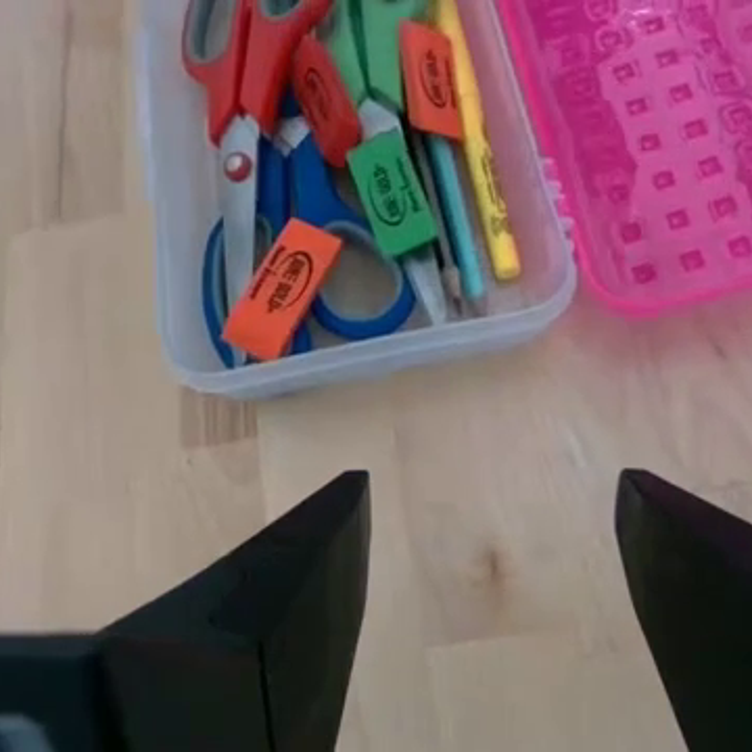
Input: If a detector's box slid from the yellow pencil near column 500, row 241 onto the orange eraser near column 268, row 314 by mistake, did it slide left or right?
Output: left
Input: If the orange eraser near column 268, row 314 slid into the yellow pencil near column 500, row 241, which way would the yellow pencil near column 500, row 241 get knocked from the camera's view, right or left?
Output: right
